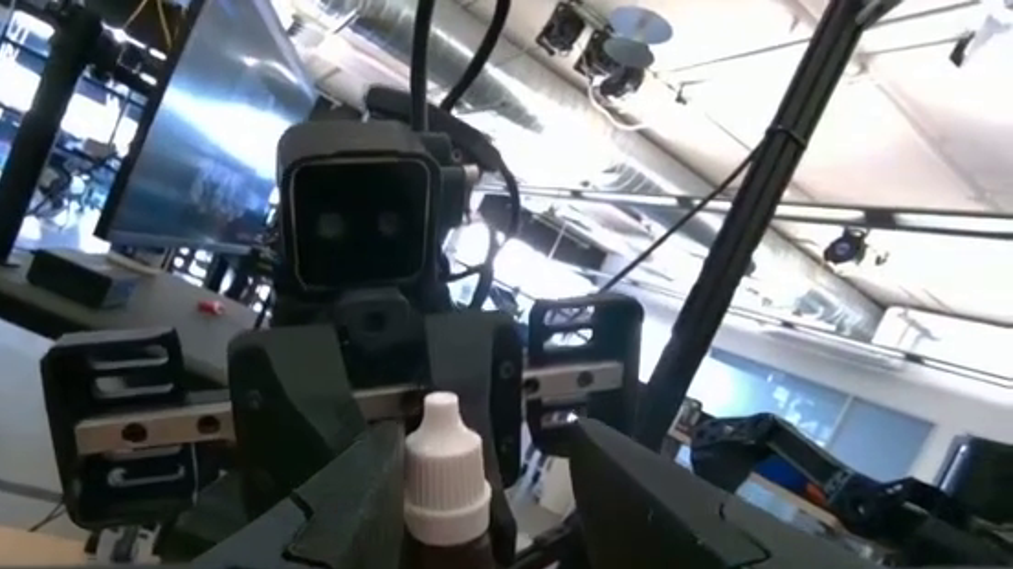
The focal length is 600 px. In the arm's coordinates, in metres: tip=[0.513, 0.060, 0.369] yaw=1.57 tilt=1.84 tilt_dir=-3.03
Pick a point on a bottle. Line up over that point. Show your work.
Bottle: at (445, 514)
Spot straight below the gripper: (464, 490)
Error right in the image ≈ -0.002 m
Error up in the image ≈ -0.005 m
Image right, in the arm's axes = (cos(yaw), sin(yaw)) = (cos(1.57), sin(1.57)) = (0.001, 1.000)
Image up, in the arm's axes = (-sin(yaw), cos(yaw)) = (-1.000, 0.001)
Move = error right × image right + error up × image up = -0.002 × (0.001, 1.000) + (-0.005) × (-1.000, 0.001) = (0.005, -0.002) m
Goal = tip + move = (0.513, 0.060) + (0.005, -0.002) = (0.518, 0.058) m
Distance to move = √(0.005² + (-0.002)²) = 0.005 m
Lined up before moving (within 0.02 m)? 0.005 < 0.02, so yes
